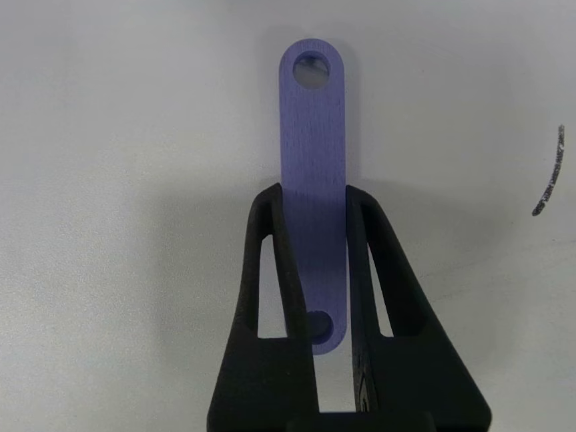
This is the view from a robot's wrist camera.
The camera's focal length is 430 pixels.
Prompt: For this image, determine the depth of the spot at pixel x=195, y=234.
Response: 129 mm

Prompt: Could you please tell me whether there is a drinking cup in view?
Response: No, there is no drinking cup in view.

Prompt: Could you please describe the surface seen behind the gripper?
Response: It is a plain, smooth, light grey or whitish surface.

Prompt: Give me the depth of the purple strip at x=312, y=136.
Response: 116 mm

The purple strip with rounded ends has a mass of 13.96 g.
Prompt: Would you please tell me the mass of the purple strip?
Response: 13.96 g

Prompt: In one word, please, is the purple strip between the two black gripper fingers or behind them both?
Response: Between

